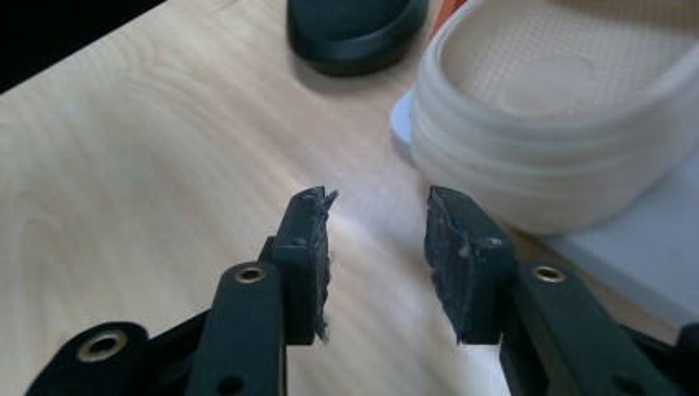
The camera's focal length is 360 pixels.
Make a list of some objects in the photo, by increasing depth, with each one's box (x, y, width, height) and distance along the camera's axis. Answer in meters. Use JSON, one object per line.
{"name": "white plastic bowl", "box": [410, 0, 289, 234], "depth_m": 0.121}
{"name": "white tray", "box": [544, 150, 155, 180], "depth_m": 0.123}
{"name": "black computer mouse", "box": [287, 0, 142, 76], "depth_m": 0.205}

